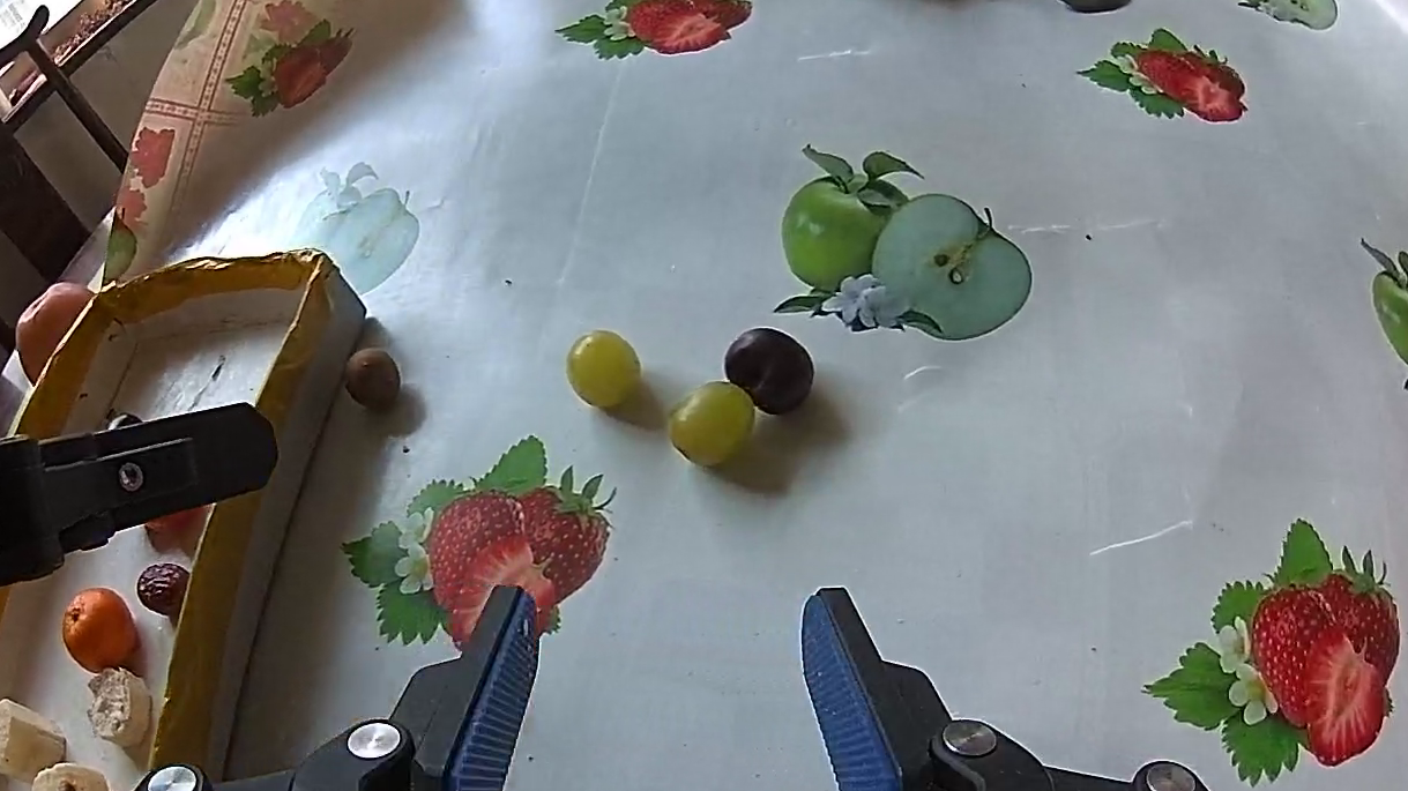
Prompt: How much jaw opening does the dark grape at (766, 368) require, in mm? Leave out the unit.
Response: 28

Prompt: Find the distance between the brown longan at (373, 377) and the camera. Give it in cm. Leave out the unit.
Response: 24.6

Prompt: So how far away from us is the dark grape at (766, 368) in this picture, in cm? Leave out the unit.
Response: 20.9

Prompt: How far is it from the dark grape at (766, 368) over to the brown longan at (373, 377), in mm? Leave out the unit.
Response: 142

